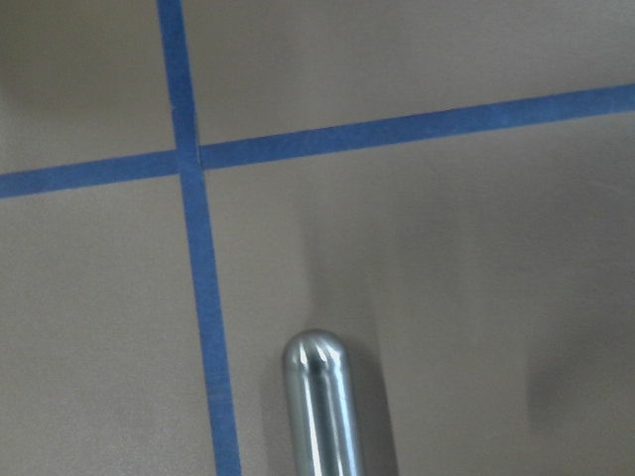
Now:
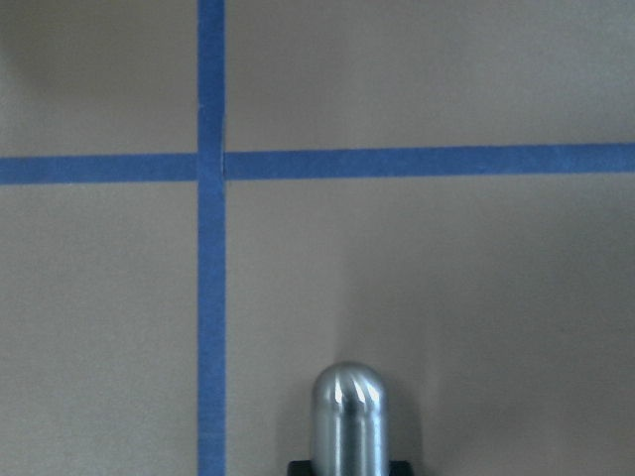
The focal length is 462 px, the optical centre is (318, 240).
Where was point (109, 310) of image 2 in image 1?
[116, 297]
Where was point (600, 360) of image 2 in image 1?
[552, 290]
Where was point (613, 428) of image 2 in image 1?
[570, 350]
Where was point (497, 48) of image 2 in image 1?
[431, 23]
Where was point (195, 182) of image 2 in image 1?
[178, 175]
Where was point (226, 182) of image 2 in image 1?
[205, 172]
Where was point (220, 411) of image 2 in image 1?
[224, 373]
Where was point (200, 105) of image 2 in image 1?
[174, 106]
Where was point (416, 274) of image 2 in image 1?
[381, 233]
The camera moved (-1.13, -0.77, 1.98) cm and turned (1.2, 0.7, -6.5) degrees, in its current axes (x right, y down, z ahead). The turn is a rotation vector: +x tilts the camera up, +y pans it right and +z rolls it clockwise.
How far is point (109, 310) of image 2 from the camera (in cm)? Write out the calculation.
Match in image 1: (116, 297)
Lens distortion: small
Corrected for the turn = (116, 297) rotated by (-1.2, -0.7, 6.5) degrees = (103, 283)
Disparity in y = 283 - 310 = -27 px
Pixels from centre = 283 - 240 = 43 px
Depth = (focal length · move down - pixels from centre · move ahead) / disparity = (462 · (-0.77) - 43 · 1.98) / (-27) = (-355.74 - 85.14) / (-27) = -440.88 / (-27) = 16.3 cm
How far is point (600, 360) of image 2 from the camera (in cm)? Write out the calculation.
Match in image 1: (552, 290)
Lens distortion: small
Corrected for the turn = (552, 290) rotated by (-1.2, -0.7, 6.5) degrees = (538, 325)
Disparity in x = 538 - 600 = -62 px
Pixels from centre = 538 - 318 = 220 px
Depth = (focal length · move right - pixels from centre · move ahead) / disparity = (462 · (-1.13) - 220 · 1.98) / (-62) = (-522.06 - 435.6) / (-62) = -957.66 / (-62) = 15.4 cm
